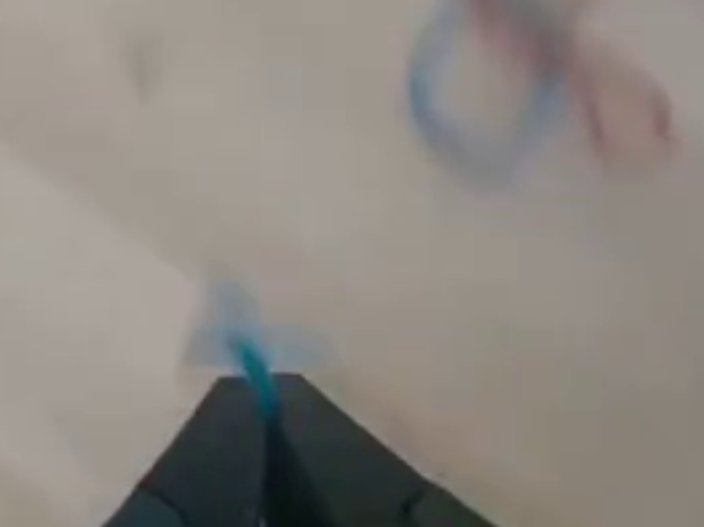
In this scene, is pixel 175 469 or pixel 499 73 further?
pixel 499 73

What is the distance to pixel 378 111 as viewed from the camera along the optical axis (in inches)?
12.33

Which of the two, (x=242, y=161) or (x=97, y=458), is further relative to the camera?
(x=242, y=161)

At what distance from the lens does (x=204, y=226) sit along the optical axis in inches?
11.85

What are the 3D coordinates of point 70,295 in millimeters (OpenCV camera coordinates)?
(-98, 11, 293)

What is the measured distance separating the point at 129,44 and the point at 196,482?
263 mm

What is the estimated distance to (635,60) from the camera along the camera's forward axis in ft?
1.063

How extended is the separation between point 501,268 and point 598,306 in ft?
0.109

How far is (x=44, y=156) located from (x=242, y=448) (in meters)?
0.245

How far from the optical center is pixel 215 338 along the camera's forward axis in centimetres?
29.6

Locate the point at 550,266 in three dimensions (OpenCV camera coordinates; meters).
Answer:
(0.064, 0.001, 0.310)

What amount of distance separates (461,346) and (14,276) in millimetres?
156

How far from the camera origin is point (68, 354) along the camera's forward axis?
0.950 feet

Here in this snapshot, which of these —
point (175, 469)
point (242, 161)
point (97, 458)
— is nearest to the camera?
point (175, 469)

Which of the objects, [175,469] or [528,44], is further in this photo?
[528,44]

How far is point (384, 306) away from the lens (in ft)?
0.994

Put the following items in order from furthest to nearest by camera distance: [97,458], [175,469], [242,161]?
[242,161]
[97,458]
[175,469]

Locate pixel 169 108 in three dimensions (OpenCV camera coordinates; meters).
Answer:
(-0.065, -0.056, 0.306)

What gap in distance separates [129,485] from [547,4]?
221mm

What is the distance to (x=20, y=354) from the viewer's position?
28.8 cm

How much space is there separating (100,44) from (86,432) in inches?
5.50

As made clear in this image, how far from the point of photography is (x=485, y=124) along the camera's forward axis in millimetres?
316

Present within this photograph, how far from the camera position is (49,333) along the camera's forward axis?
0.290m
